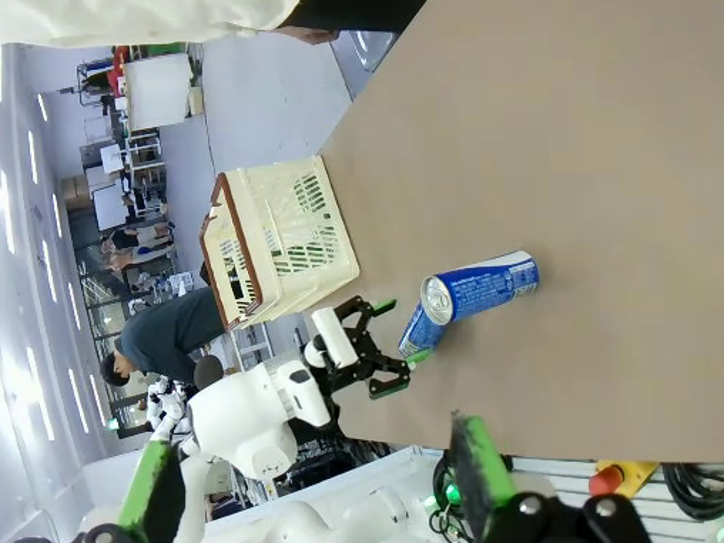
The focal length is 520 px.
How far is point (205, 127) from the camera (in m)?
5.05
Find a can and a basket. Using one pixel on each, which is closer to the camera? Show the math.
Can: at (472, 288), depth ≈ 53.0 cm
Basket: at (275, 244), depth ≈ 91.0 cm
Compare the depths: 53.0 < 91.0
Closer: can
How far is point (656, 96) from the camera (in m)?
0.36
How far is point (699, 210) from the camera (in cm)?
35.2
